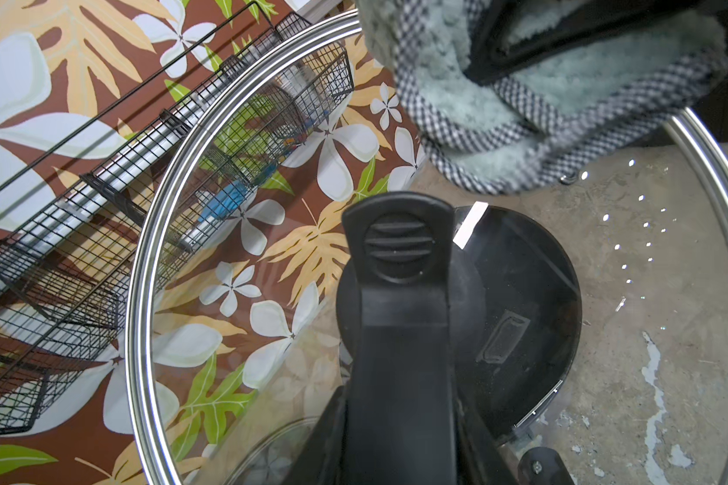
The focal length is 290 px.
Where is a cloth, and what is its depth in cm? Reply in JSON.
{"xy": [509, 135], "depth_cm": 11.8}
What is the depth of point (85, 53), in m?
0.374
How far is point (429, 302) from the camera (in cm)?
9.3
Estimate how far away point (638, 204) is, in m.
0.404
